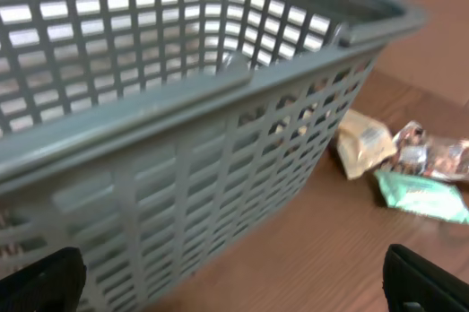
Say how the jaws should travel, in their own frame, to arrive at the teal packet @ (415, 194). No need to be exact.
The gripper should go 0.29 m to the right, 0.16 m down and 0.30 m forward.

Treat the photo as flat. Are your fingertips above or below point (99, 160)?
The fingertips appear below point (99, 160) in the photo.

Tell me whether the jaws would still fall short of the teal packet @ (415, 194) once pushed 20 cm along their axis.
Yes.

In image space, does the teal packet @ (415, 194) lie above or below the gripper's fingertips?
The teal packet @ (415, 194) appears above the gripper's fingertips in the photo.

